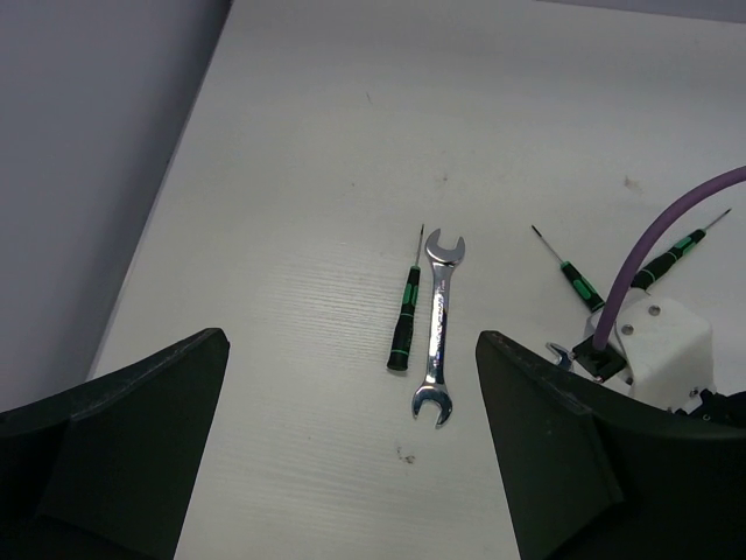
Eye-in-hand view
- Excluding the object nearer the right edge of the view, which one remains, the black-green screwdriver at x=584, y=288 or the wrench at x=444, y=259?
(a) the black-green screwdriver (b) the wrench
- b
- Would moving the wrench at x=444, y=259 rightward in the camera view bring it horizontally closer to the black-green screwdriver at x=584, y=288?
(a) yes (b) no
- a
